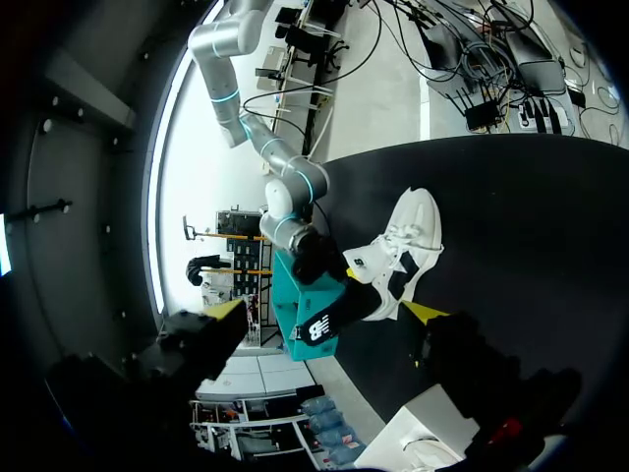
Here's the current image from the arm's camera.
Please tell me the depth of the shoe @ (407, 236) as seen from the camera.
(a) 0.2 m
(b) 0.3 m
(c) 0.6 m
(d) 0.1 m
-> b
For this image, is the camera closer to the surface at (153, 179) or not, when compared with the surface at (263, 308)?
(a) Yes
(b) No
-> a
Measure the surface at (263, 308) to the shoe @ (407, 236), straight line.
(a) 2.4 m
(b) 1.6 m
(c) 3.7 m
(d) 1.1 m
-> c
